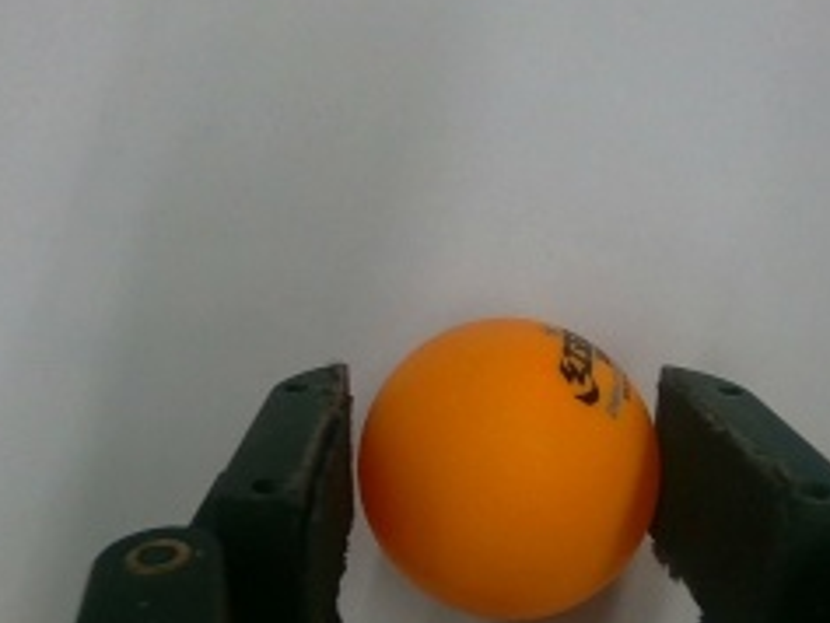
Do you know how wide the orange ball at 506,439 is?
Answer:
3.4 cm
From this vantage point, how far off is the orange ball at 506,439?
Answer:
8.0 cm
